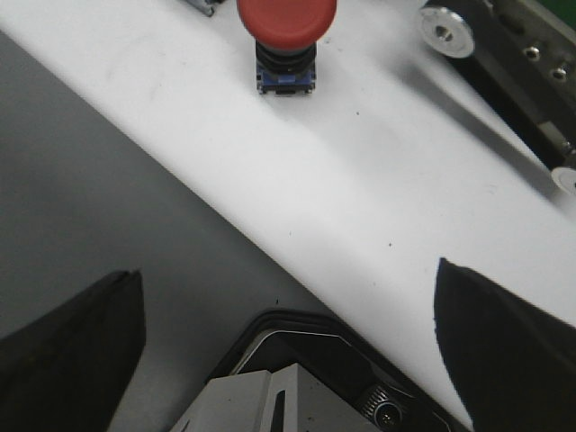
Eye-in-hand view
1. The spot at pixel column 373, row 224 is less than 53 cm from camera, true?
yep
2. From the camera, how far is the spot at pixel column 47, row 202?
94.8 cm
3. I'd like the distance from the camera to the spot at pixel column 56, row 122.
92.8 cm
